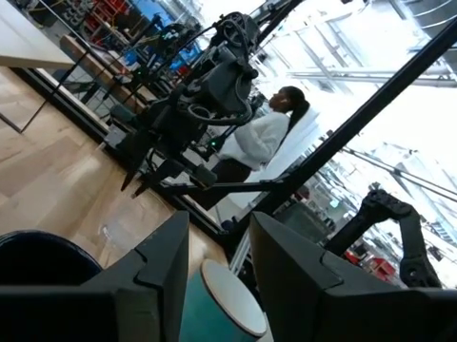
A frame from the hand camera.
Lateral shift needed to align the end effector with the dark mug at (29,257)?
Answer: About 0.132m left.
Is the dark mug at (29,257) still farther away than 0.05m along the line the tool tip is pointing? Return a boolean.
Answer: True
In the picture from the camera on the wrist, what's the up/down difference between the dark mug at (29,257) and the gripper's direction line?
Answer: I'd say 0.079m down.
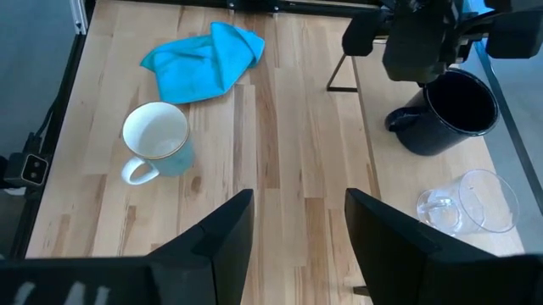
Lateral shift needed to align the end effector with the dark mug at (450,113)?
Answer: About 0.243m right.
Is the handle at (402,117) still farther away than 0.1m along the line the tool tip is pointing? Return a boolean.
Answer: True
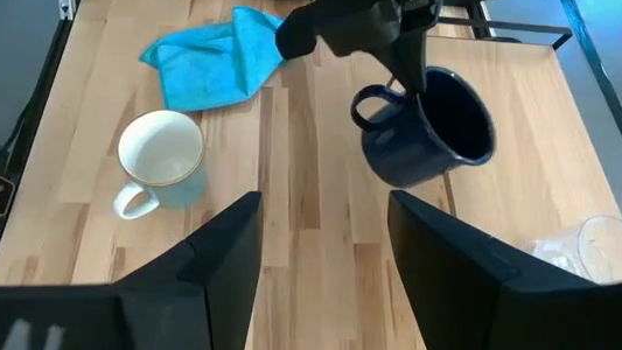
Lateral shift needed to align the end effector with the dark mug at (428,134)?
Answer: About 0.105m right.
Is the dark mug at (428,134) still farther away than 0.4m along the line the tool tip is pointing? Return a boolean.
Answer: False
